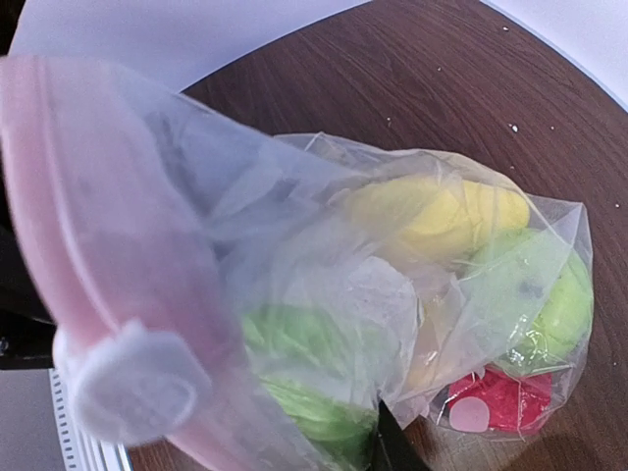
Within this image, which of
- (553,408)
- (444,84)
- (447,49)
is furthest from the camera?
(447,49)

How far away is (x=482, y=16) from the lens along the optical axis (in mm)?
403

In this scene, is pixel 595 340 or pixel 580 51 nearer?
pixel 595 340

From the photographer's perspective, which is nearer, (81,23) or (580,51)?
(580,51)

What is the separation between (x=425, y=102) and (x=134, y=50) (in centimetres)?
45.9

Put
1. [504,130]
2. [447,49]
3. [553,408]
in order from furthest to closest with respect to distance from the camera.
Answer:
[447,49], [504,130], [553,408]

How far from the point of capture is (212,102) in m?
0.450

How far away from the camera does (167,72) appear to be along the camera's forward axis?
1.608 feet

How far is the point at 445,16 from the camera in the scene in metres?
0.418

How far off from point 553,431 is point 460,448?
8.0 centimetres

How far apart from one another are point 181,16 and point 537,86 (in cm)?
52.6

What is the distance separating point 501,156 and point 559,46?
0.860ft

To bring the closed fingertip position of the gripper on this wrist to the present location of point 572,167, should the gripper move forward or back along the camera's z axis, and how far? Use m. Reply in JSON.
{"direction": "forward", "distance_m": 0.178}

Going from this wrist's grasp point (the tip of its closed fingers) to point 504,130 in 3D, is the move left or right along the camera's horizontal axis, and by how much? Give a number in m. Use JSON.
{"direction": "right", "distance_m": 0.198}

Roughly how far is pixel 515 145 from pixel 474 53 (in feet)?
0.542

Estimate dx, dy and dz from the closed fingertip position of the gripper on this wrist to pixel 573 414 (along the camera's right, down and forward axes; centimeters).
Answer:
(20.3, 9.1, 9.3)

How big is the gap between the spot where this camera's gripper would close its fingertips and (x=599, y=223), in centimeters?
31.2

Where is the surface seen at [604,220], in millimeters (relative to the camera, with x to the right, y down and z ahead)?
(277, -13, 239)

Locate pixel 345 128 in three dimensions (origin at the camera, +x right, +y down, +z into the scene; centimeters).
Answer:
(3.0, -11.8, 36.0)

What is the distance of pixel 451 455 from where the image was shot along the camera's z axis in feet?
0.663

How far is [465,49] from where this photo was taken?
375 millimetres

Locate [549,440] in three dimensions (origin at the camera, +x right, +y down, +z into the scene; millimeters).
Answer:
(182, 163, 183)

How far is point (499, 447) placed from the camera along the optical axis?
0.635ft

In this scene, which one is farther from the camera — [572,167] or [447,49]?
[447,49]

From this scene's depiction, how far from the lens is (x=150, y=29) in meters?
0.419

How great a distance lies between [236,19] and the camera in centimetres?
46.0

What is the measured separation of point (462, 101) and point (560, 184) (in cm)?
14.6
